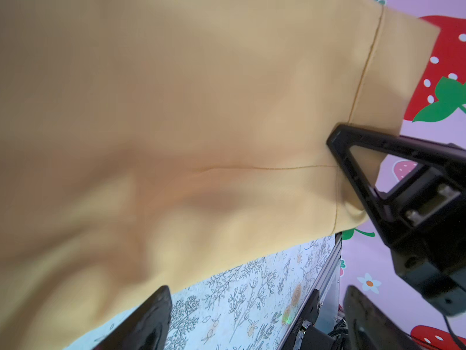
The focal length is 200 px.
**Question:** To get the tool pointing straight at the tan cloth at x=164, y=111, which way do I go and by how much? Report lengths in mm.
**Answer:** left: 47 millimeters, up: 74 millimeters

